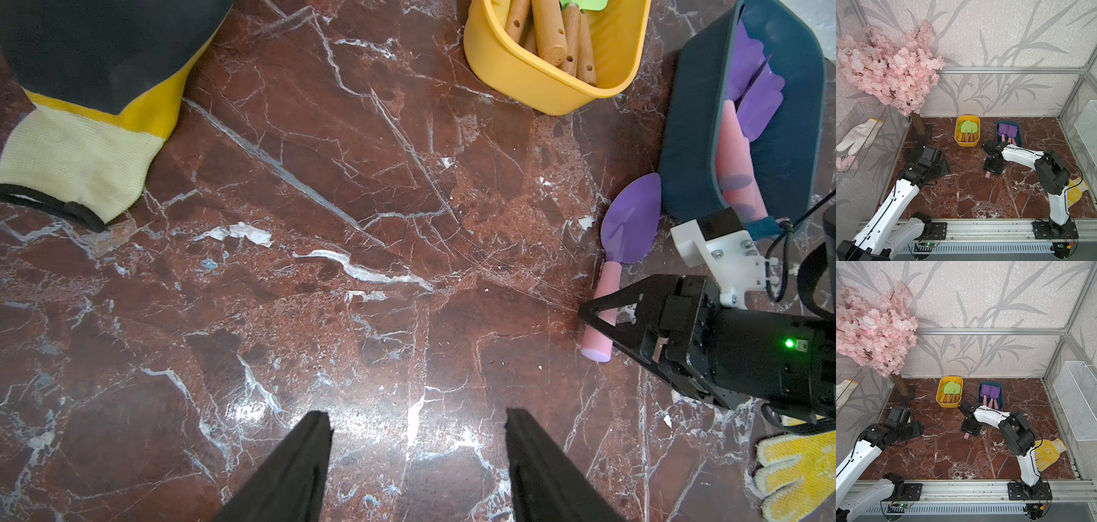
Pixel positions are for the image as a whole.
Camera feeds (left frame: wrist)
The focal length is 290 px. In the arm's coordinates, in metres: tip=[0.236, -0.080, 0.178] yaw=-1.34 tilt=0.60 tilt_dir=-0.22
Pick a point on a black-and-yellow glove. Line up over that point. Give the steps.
Black-and-yellow glove: pixel (90, 113)
Where the gripper would land: (360, 333)
Error right in the picture ≈ -0.189 m
Error up in the picture ≈ 0.153 m
Picture right, in the arm's axes = (cos(yaw), sin(yaw)) = (cos(-1.34), sin(-1.34)) = (0.229, -0.973)
Picture up, in the arm's axes = (-sin(yaw), cos(yaw)) = (0.973, 0.229)
Move = error right * picture right + error up * picture up = -0.189 * (0.229, -0.973) + 0.153 * (0.973, 0.229) = (0.106, 0.219) m
Goal = tip + move = (0.236, -0.080) + (0.106, 0.219) = (0.342, 0.139) m
Length of the move = sqrt(0.106^2 + 0.219^2) = 0.243 m
Lined up to begin with (within 0.02 m)? 0.243 >= 0.02, so no
